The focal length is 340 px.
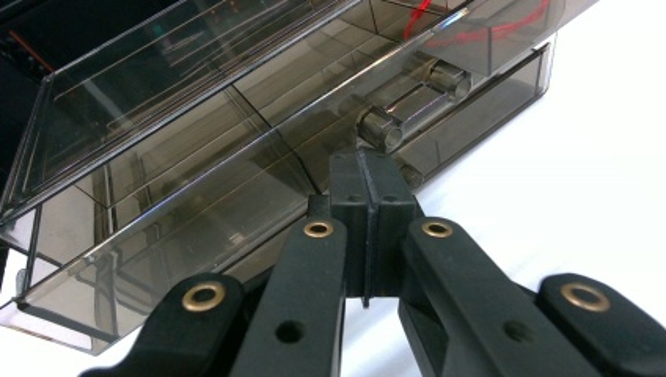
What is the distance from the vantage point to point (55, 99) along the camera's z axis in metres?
0.18

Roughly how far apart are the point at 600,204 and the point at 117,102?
10.30 inches

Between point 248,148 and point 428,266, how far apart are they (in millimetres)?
72

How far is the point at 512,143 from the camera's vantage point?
0.19 metres

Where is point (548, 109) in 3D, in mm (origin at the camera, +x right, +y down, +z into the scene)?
(125, -46, 196)

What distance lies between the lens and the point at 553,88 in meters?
0.20

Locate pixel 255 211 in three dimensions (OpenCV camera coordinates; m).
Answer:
(-0.031, 0.009, 0.134)

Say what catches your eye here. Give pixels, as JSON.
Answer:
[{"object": "small cylindrical drawer handle", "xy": [380, 128]}]

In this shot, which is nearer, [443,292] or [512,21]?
[443,292]

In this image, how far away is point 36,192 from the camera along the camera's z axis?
10.2 cm

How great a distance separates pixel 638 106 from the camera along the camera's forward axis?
0.584 ft

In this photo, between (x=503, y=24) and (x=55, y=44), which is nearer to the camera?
(x=503, y=24)

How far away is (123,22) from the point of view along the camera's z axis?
1450mm

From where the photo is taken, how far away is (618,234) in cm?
14.1

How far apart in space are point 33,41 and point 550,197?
1.87 m

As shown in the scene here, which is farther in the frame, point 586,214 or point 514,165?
point 514,165

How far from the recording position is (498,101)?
0.18m
